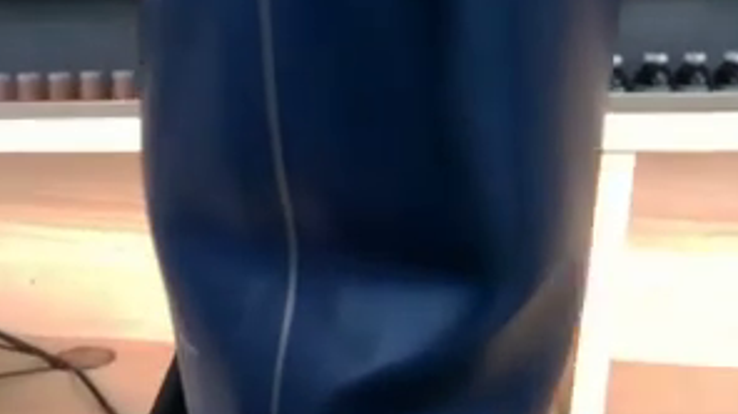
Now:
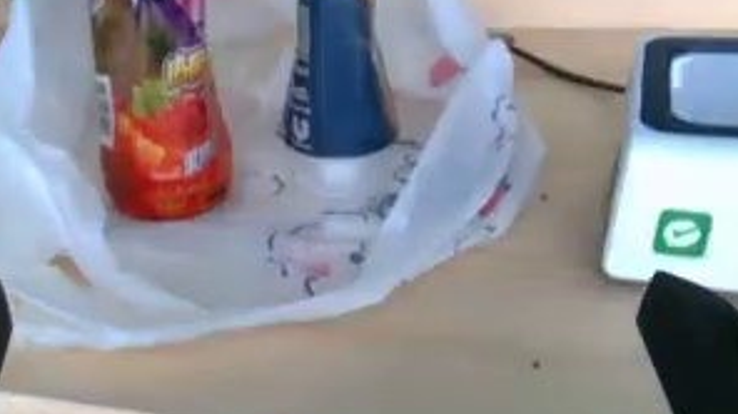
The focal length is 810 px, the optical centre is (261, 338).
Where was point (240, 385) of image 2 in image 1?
out of view
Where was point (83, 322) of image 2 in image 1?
out of view
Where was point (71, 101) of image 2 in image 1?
out of view
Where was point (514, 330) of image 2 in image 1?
out of view
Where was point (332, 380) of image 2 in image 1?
out of view
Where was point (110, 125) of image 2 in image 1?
out of view
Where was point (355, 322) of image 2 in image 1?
out of view
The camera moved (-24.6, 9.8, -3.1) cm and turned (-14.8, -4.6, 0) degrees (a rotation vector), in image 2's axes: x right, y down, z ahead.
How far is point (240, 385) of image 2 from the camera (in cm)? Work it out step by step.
Same point in image 1: out of view, so can't triangulate
Depth by eye: about 28.5 cm
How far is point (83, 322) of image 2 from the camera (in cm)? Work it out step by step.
Same point in image 1: out of view, so can't triangulate
Depth by eye: about 27.8 cm
